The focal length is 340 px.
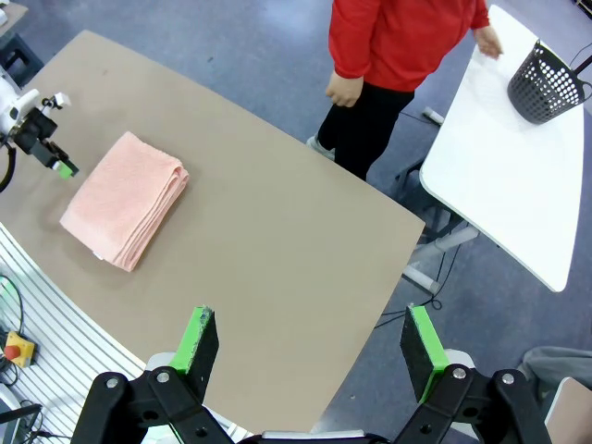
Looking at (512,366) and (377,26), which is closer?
(377,26)

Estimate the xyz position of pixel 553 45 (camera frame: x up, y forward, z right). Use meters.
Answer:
(1.797, 2.224, 2.529)

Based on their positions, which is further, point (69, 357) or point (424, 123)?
point (424, 123)

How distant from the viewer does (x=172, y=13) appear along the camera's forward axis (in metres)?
1.949

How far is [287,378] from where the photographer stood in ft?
2.070

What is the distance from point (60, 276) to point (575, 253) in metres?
2.868

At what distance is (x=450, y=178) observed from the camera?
0.812 meters

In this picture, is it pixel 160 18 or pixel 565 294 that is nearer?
pixel 565 294

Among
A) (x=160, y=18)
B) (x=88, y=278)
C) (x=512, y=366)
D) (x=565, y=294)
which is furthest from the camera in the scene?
(x=160, y=18)

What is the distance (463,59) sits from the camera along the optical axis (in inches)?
86.34

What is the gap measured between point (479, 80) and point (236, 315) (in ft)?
3.453

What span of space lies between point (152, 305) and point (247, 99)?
4.817 ft

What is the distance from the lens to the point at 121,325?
612 mm

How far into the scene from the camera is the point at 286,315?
665 mm

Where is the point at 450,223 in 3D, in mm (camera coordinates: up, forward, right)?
(22, 1503, 742)

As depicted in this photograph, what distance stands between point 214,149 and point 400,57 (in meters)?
0.514

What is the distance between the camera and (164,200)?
0.649m

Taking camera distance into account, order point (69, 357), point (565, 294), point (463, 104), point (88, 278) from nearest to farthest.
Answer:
point (88, 278) < point (69, 357) < point (463, 104) < point (565, 294)

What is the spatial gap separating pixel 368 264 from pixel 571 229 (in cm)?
77.6

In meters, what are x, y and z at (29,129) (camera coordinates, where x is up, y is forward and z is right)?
(0.195, 0.491, -0.534)

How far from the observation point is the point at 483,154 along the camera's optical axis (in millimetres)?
855

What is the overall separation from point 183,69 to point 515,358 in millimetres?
2677

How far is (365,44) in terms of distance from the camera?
671mm
